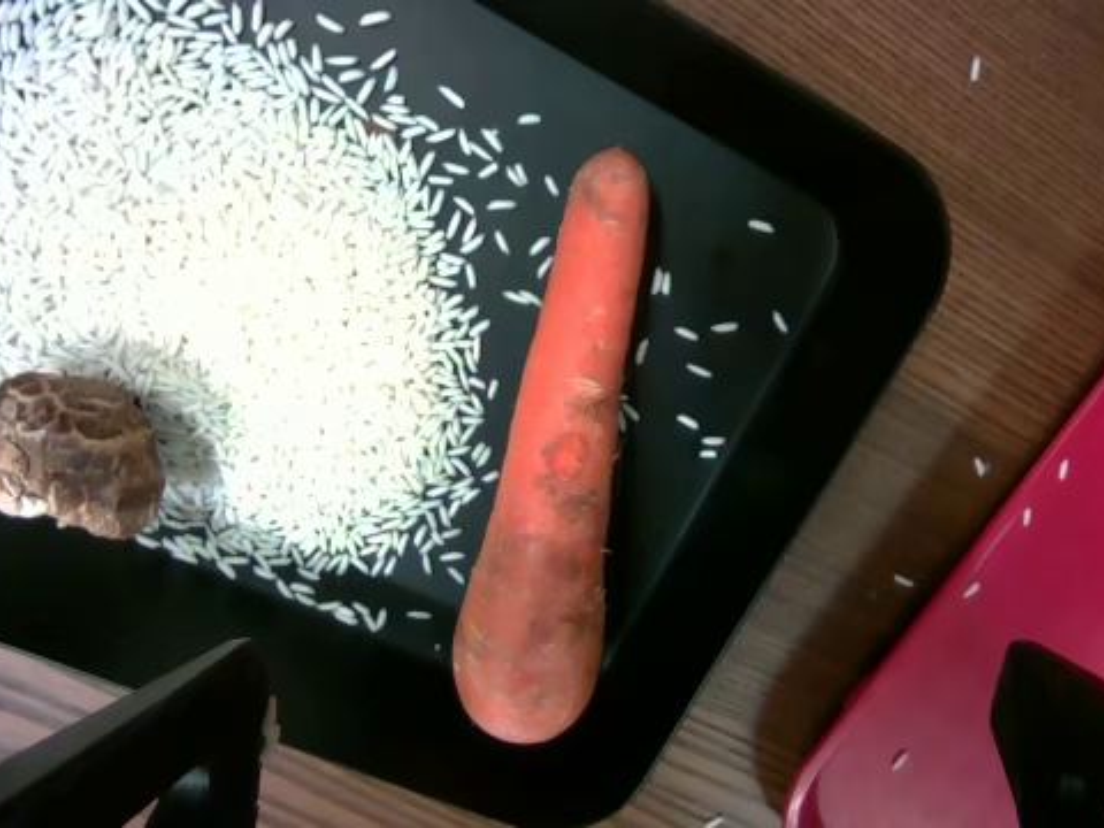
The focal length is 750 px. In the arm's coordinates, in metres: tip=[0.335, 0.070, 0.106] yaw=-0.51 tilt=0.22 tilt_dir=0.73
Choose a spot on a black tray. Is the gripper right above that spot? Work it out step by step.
Black tray: at (753, 150)
Spot straight below the gripper: (607, 461)
Gap right in the picture ≈ 0.037 m
Gap up in the picture ≈ 0.076 m
Picture right, in the arm's axes = (cos(yaw), sin(yaw)) = (cos(-0.51), sin(-0.51)) = (0.873, -0.488)
Picture up, in the arm's axes = (-sin(yaw), cos(yaw)) = (0.488, 0.873)
Move = gap right × picture right + gap up × picture up = 0.037 × (0.873, -0.488) + 0.076 × (0.488, 0.873) = (0.069, 0.048) m
New position = tip + move = (0.335, 0.070) + (0.069, 0.048) = (0.404, 0.118) m
Distance to move = √(0.069² + 0.048²) = 0.084 m
Lined up (within 0.02 m)? 0.084 ≥ 0.02, so no
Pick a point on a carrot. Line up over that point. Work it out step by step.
Carrot: at (532, 619)
Spot straight below the gripper: (607, 461)
Gap right in the picture ≈ -0.019 m
Gap up in the picture ≈ -0.038 m
Picture right, in the arm's axes = (cos(yaw), sin(yaw)) = (cos(-0.51), sin(-0.51)) = (0.873, -0.488)
Picture up, in the arm's axes = (-sin(yaw), cos(yaw)) = (0.488, 0.873)
Move = gap right × picture right + gap up × picture up = -0.019 × (0.873, -0.488) + (-0.038) × (0.488, 0.873) = (-0.035, -0.024) m
New position = tip + move = (0.335, 0.070) + (-0.035, -0.024) = (0.300, 0.046) m
Distance to move = √((-0.035)² + (-0.024)²) = 0.042 m
Lined up before the move (within 0.02 m)? 0.042 ≥ 0.02, so no
